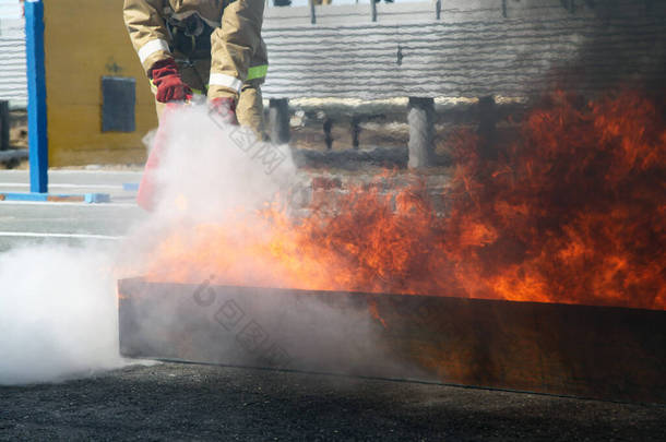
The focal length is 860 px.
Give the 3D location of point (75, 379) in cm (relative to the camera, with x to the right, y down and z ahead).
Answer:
(-102, 63, 343)

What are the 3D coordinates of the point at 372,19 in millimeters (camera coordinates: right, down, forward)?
(786, -3983, 17031)

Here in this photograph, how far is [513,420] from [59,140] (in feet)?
44.5

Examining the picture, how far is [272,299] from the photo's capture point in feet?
11.3

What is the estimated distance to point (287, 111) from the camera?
752 inches

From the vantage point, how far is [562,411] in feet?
9.69

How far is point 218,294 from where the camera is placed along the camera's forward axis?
3506 mm

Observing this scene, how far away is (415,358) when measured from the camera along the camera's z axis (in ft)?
10.7

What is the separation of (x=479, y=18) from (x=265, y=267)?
47.1ft

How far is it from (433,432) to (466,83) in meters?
16.5

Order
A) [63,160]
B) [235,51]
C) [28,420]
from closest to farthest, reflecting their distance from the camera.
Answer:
[28,420]
[235,51]
[63,160]

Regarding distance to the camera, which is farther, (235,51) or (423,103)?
(423,103)

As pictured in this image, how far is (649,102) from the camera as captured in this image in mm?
3947

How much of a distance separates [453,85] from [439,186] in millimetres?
3960

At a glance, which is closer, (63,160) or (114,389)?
(114,389)

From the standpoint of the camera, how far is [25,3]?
10.3 metres

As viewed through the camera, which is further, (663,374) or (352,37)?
(352,37)

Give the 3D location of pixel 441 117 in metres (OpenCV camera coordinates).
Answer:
(2.21, -2.11, 17.59)

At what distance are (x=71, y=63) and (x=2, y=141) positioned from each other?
8.55 meters

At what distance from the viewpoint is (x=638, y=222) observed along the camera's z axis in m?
3.43

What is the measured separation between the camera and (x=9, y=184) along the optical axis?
1366cm

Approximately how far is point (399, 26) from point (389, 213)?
1365 cm

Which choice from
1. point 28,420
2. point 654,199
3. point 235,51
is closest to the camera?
point 28,420
